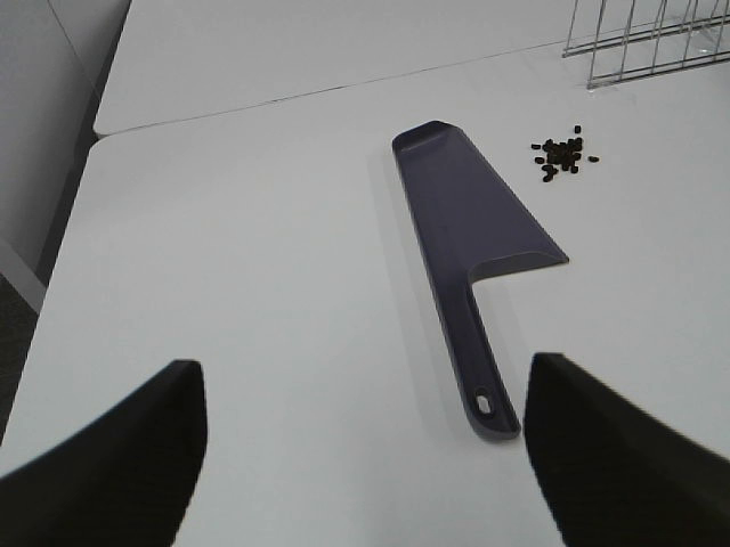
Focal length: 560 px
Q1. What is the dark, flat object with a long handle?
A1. a dustpan

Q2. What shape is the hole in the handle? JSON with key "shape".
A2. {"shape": "oval"}

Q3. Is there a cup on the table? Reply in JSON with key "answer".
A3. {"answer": "no"}

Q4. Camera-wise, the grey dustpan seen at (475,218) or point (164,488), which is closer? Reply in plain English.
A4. Point (164,488) is the nearer one.

